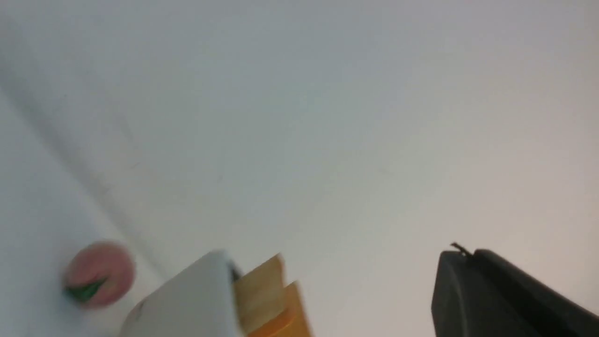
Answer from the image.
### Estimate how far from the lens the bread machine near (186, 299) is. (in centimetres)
49.0 centimetres

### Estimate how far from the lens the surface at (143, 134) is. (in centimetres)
72.9 centimetres

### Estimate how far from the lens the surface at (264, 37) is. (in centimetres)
71.8 centimetres

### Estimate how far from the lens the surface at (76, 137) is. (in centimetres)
70.9 centimetres

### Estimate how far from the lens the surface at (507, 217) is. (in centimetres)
87.2 centimetres

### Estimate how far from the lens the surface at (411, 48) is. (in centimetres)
72.2 centimetres

